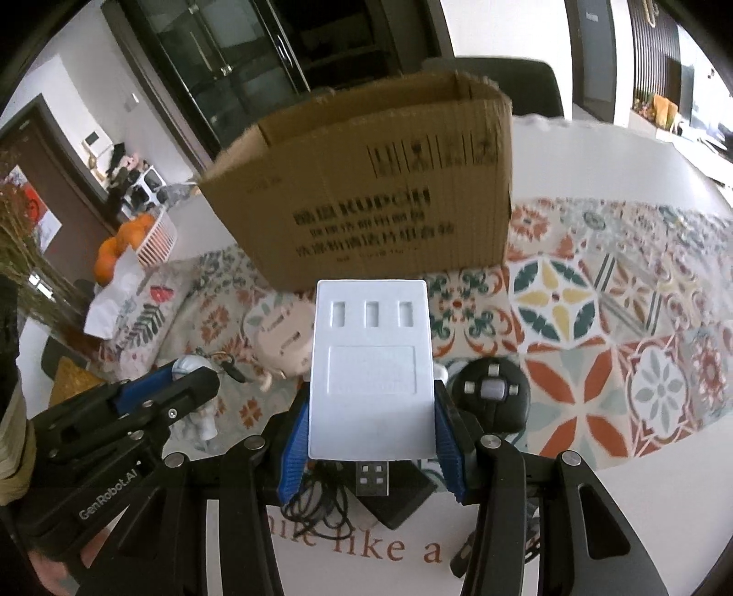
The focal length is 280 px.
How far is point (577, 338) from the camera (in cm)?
18.3
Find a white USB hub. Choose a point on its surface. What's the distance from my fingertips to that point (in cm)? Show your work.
Where the fingertips would meet: pixel (373, 393), depth: about 12.9 cm
White USB hub: pixel (371, 372), depth: about 10.4 cm
Forward = object depth - fingertip depth = 10.4 - 12.9 = -2.5 cm
Right of the fingertips: about -0.1 cm
Down from the fingertips: about -1.6 cm
Straight-line distance = sqrt(forward^2 + right^2 + down^2) = sqrt((-2.5)^2 + (-0.1)^2 + (-1.6)^2) = 3.0 cm
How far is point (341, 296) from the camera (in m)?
0.115
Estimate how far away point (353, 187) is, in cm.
17.6
